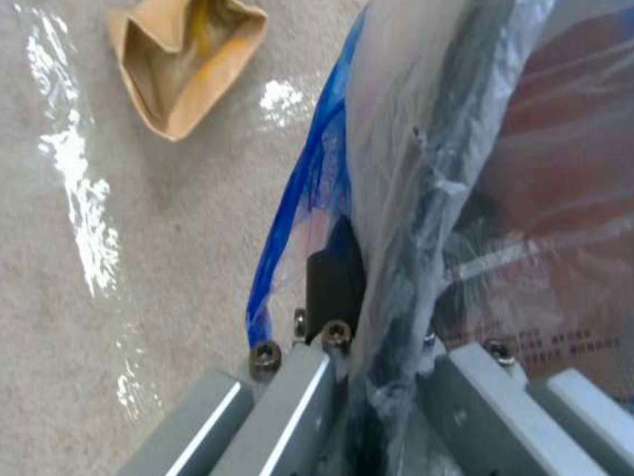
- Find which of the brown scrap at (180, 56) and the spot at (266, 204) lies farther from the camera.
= spot at (266, 204)
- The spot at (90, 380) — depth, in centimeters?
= 39.7
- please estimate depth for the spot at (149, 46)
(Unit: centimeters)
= 38.2
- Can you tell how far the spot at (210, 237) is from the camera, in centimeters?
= 43.3
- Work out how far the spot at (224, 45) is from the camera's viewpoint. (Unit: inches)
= 15.2
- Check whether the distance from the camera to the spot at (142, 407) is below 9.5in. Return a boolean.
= False
